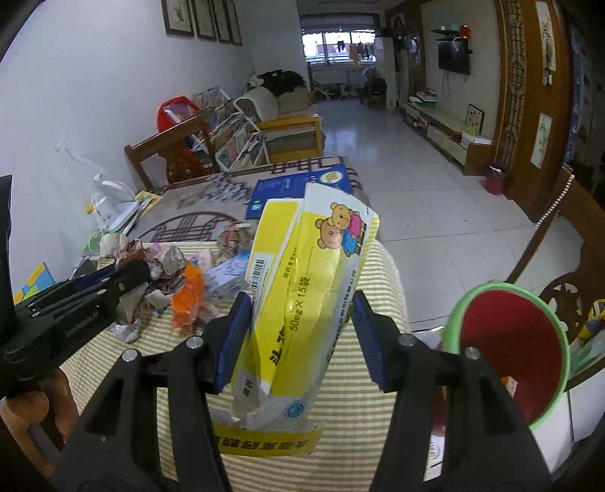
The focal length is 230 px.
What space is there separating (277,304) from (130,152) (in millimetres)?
1049

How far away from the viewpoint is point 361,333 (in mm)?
94

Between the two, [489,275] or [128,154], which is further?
[489,275]

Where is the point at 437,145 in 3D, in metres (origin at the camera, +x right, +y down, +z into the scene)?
(1.731, -1.169, 2.415)

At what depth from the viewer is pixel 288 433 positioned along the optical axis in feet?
0.285

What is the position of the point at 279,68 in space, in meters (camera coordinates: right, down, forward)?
(-0.331, -2.616, 2.902)

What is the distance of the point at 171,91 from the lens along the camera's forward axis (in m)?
1.033

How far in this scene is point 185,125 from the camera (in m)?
0.912

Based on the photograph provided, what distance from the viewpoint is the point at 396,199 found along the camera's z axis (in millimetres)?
1765

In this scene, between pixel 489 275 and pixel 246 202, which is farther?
pixel 489 275

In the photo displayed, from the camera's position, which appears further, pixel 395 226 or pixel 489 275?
pixel 395 226

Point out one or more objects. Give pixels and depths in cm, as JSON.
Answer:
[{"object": "yellow box", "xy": [303, 299], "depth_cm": 9.6}]

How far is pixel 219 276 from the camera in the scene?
14.43 inches

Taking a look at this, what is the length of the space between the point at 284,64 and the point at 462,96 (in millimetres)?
2599

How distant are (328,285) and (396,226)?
157.0cm

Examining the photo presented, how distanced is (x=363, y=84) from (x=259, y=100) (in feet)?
10.977

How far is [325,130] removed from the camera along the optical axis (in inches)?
126.99

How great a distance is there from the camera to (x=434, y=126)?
93.94 inches
